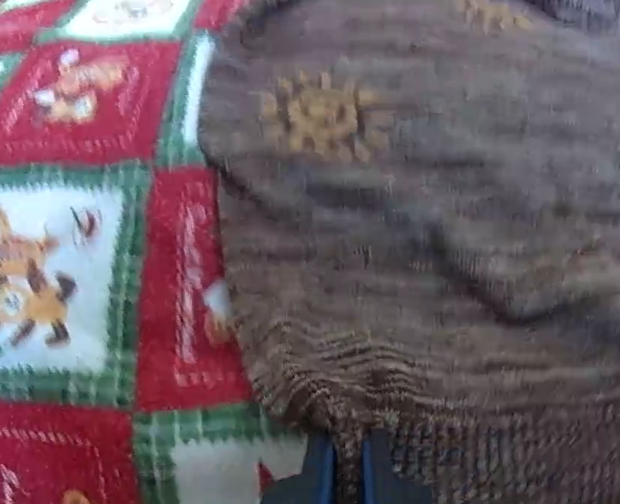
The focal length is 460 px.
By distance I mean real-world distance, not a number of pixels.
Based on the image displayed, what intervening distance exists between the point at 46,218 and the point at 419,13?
0.22 metres

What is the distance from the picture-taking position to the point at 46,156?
166 mm

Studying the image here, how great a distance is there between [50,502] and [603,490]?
0.19 metres

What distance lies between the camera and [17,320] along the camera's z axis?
0.14 meters

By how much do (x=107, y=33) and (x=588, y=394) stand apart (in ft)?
0.94

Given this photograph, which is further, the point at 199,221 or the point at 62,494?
the point at 199,221

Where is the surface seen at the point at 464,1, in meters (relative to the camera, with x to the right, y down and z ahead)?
(0.095, -0.168, 0.256)

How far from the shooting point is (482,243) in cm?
15.9

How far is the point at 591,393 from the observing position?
0.13 metres

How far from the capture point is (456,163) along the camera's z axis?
0.576ft

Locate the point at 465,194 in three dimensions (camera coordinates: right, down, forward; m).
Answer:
(0.059, -0.023, 0.169)

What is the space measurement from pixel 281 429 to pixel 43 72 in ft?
0.69

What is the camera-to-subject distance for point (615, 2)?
0.30 metres

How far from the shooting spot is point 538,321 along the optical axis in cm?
14.5

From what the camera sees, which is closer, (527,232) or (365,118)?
(527,232)

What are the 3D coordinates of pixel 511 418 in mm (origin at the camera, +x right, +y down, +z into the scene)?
(64, 52, 129)

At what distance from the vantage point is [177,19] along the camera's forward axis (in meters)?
0.23

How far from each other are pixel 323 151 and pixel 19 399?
0.14 m

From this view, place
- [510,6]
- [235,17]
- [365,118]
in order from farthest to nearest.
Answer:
[510,6]
[235,17]
[365,118]

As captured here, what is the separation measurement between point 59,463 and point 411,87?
0.20 meters

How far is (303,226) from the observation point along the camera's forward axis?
0.522ft

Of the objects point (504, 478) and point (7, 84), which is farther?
point (7, 84)

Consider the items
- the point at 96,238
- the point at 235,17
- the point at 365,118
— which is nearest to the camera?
the point at 96,238
